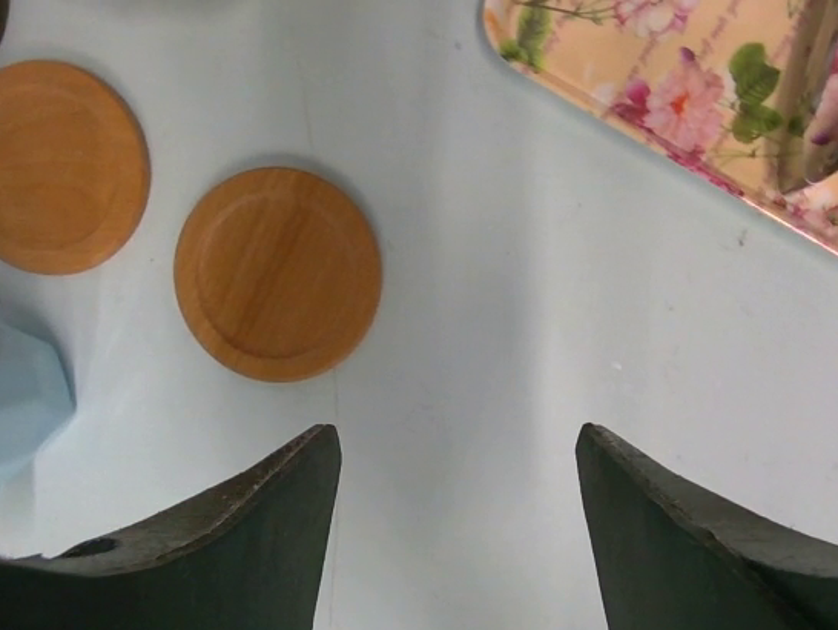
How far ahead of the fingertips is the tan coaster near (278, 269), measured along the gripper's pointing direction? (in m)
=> About 0.111 meters.
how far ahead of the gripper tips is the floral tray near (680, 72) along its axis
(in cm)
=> Looks like 15.5 centimeters.
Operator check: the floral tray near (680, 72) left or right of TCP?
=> Right!
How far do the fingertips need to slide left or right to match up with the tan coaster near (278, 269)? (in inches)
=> Probably 3.0 inches to the left.
